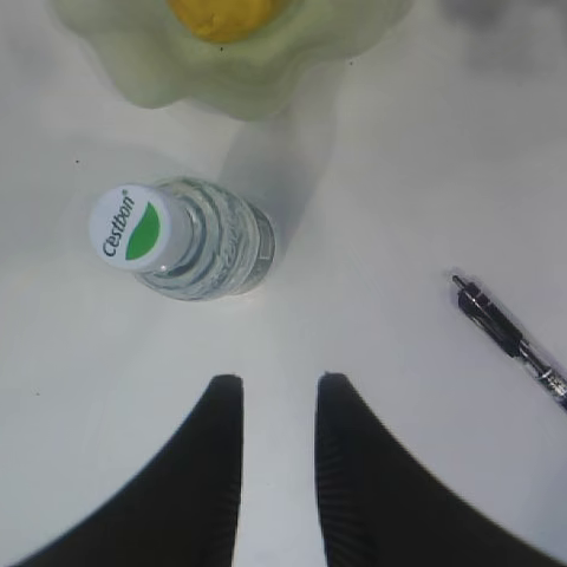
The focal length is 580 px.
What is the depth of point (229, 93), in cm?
34.3
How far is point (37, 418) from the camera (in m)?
0.406
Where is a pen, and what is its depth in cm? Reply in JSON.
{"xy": [475, 304], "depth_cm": 34.8}
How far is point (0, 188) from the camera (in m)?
0.412
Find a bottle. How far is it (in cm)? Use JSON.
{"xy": [191, 241], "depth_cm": 22.2}
